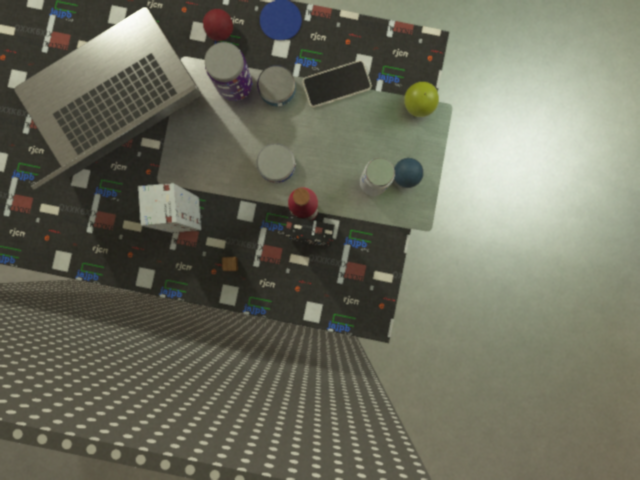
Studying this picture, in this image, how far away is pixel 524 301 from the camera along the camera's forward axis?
2.059 meters

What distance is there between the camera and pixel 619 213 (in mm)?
2076

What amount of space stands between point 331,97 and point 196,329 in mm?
733

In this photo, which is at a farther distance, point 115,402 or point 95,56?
point 95,56

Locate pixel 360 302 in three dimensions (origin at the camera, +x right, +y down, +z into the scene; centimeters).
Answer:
(9.1, 14.0, 119.1)

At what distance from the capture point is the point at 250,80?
46.42 inches

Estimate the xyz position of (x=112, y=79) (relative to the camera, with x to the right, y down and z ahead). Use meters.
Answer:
(-0.470, -0.363, 1.203)

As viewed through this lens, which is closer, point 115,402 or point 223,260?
point 115,402

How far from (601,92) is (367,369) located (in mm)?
1525

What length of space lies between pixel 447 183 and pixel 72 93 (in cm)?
138.2

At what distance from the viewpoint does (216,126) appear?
121.1 cm

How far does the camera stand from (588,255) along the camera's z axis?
6.784ft

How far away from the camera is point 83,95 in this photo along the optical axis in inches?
47.31

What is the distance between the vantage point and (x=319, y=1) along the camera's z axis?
212.0cm

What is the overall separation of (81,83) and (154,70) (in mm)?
168

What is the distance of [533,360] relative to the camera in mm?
2048

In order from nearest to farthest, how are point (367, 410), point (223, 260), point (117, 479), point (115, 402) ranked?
point (115, 402), point (367, 410), point (223, 260), point (117, 479)
